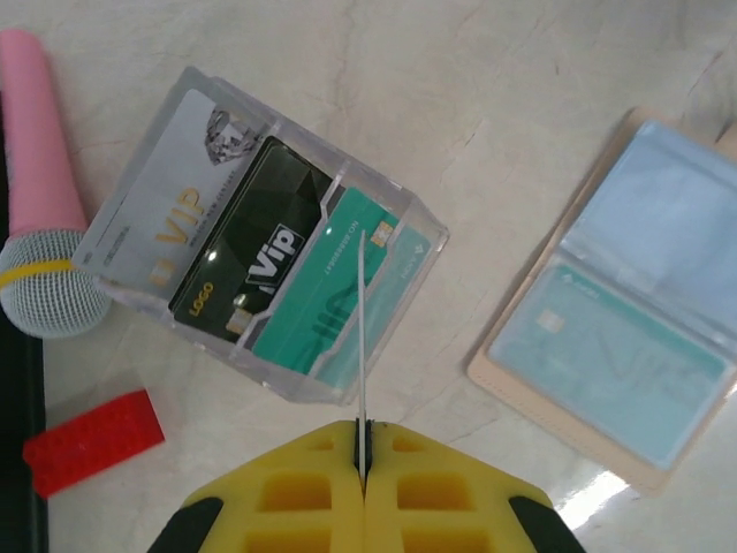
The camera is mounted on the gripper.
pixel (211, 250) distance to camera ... 7 inches
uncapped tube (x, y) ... no uncapped tube visible
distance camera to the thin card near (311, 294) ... 8 inches
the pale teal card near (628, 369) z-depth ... 8 inches
